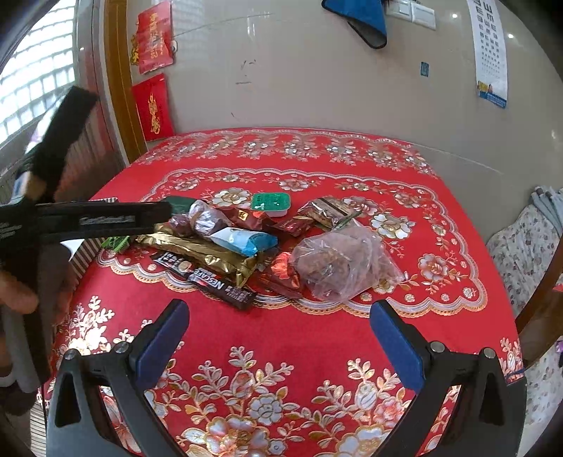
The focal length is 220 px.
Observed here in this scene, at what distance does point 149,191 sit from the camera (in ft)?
1.241

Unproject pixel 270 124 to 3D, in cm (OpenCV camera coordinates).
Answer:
(-2.7, -36.2, 63.1)

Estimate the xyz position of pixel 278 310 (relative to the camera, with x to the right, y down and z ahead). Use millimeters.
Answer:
(-1, 70, 201)

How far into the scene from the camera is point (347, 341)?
174 millimetres

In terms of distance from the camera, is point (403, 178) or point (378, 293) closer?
point (378, 293)

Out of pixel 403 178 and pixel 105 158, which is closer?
pixel 403 178

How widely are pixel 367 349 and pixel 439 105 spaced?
2.434 ft

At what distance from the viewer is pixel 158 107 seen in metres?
0.600

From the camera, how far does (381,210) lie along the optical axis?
0.308 m

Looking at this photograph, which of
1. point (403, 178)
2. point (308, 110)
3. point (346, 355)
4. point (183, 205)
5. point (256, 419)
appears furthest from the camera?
point (308, 110)

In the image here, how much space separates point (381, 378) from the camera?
0.143 m

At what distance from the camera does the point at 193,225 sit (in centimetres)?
24.3

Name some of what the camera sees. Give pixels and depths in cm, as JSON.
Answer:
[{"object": "cloudy plastic bag", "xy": [341, 267], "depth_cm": 18.8}]

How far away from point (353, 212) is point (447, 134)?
0.621m

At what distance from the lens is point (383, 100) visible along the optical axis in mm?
505

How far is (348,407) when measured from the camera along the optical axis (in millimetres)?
128

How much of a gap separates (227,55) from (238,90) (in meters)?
0.129

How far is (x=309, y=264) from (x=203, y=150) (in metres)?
0.462
